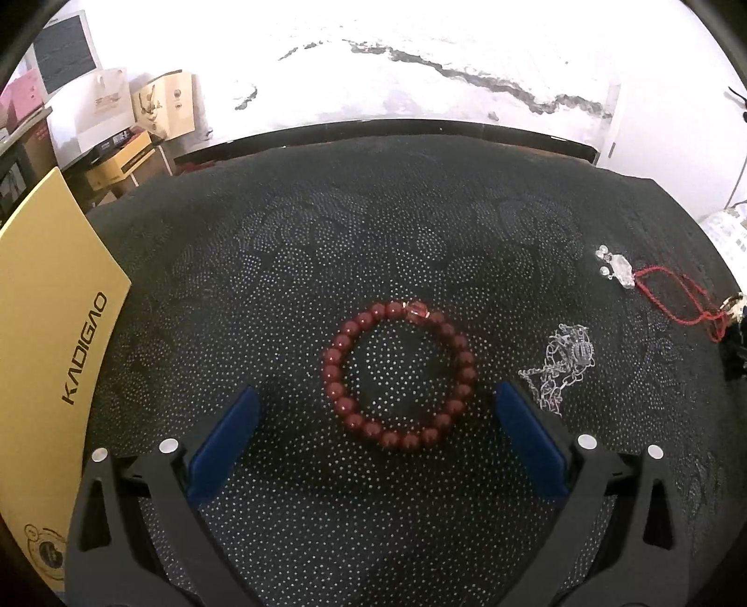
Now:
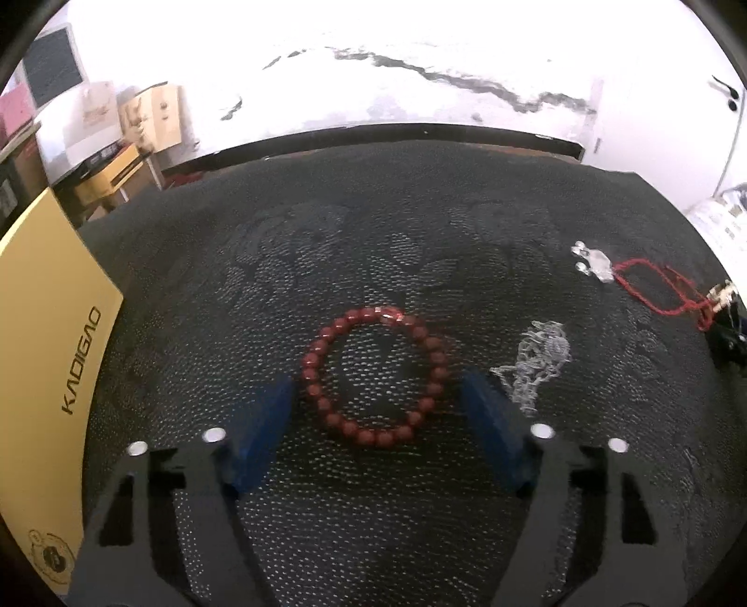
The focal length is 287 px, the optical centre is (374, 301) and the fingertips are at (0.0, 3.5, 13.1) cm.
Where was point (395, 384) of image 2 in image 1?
[422, 384]
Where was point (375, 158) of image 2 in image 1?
[392, 152]
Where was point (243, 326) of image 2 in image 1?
[259, 317]
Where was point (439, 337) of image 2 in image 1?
[467, 337]
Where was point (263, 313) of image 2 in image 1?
[281, 304]
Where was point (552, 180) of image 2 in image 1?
[572, 182]
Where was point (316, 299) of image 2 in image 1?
[339, 292]
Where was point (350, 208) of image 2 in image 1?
[372, 199]
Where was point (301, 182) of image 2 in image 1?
[316, 173]
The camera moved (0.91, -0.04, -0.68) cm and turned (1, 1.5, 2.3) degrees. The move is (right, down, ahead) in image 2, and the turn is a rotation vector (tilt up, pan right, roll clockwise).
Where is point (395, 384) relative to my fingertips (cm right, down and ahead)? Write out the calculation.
Same point in image 1: (422, 384)
Lens distortion: small
With the camera's turn undone = (422, 384) rotated by (-1, -1.5, -2.3) degrees = (418, 387)
Parallax in x = 418 - 395 = 23 px
Pixels from centre = 418 - 374 = 44 px
Depth = (focal length * move right - pixels from centre * move ahead) / parallax = (287 * 0.91 - 44 * (-0.68)) / 23 = (261.17 - (-29.92)) / 23 = 291.09 / 23 = 12.7 cm
Right of the camera = (x - centre x) * depth / focal length = (395 - 374) * 12.7 / 287 = 0.9 cm
Down from the camera = (y - centre y) * depth / focal length = (384 - 301) * 12.7 / 287 = 3.7 cm
From the fingertips = (right, down, depth) - fingertips = (0.9, 3.7, 12.7) - (0.0, 3.5, 13.1) = (0.9, 0.2, -0.4) cm
Is that point where the fingertips would close? yes
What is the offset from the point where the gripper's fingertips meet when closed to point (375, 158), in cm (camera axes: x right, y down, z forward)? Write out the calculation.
Same point in image 1: (392, 152)
Lens distortion: too large to triangulate
Depth: about 25.3 cm
Right of the camera: about 0.1 cm
Down from the camera: about -13.8 cm
From the fingertips = (right, down, depth) - fingertips = (0.1, -13.8, 25.3) - (0.0, 3.5, 13.1) = (0.1, -17.3, 12.2) cm
Is that point where the fingertips would close? no
